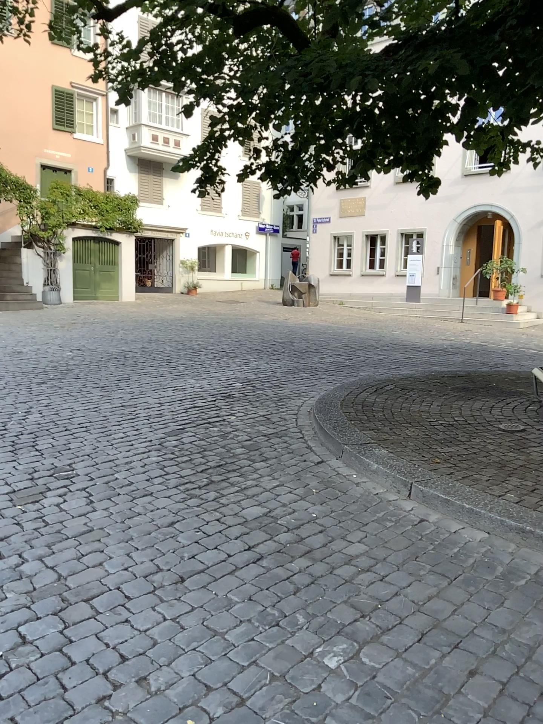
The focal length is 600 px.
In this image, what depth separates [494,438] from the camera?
473 centimetres

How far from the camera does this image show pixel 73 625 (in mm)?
2416

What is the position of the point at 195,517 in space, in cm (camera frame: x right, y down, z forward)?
(-44, 90, 344)

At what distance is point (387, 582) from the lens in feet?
9.02

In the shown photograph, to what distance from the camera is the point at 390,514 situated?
11.5 ft

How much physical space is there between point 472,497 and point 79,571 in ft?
7.27

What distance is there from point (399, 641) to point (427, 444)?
7.83 feet

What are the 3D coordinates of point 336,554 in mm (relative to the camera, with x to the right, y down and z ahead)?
(321, 978, 3020)

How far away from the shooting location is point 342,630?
94.1 inches

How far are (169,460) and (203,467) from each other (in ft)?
0.91

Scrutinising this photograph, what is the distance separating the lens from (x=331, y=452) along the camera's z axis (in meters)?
4.57

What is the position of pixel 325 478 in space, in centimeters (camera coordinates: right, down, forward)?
(36, 81, 412)

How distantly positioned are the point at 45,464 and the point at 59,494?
65cm

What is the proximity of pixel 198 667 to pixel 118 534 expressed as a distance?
1181mm

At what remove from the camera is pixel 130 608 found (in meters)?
2.53

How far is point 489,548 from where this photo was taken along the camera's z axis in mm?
3062

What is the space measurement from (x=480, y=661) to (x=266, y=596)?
900 mm

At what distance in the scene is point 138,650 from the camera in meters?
2.26
